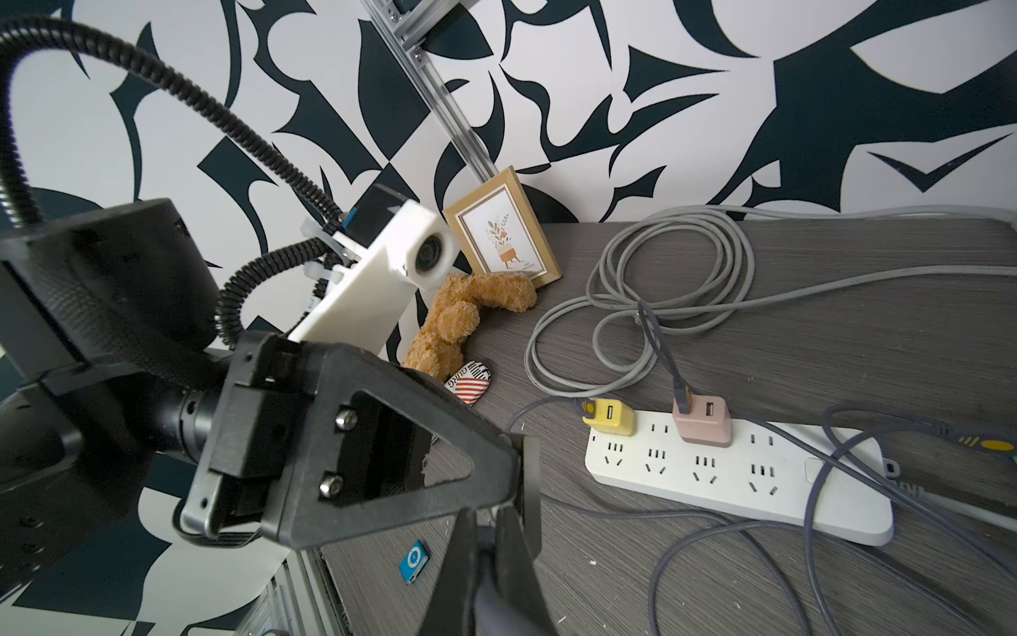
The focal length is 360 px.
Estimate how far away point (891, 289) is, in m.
0.34
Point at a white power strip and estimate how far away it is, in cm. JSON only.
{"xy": [754, 478], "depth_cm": 29.9}
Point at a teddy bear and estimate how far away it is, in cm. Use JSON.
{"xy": [478, 290], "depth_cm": 61.8}
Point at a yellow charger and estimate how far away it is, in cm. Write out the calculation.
Position in the image: (612, 418)
Opposite edges: (590, 415), (634, 418)
Size in the image = √((634 − 590)² + (418 − 415)²) = 44 px
True size ≈ 4.5 cm
Distance = focal length × true size ÷ size in the image = 360 × 4.5 ÷ 44 = 36.8 cm
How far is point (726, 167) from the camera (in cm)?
46.6
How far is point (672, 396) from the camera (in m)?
0.40
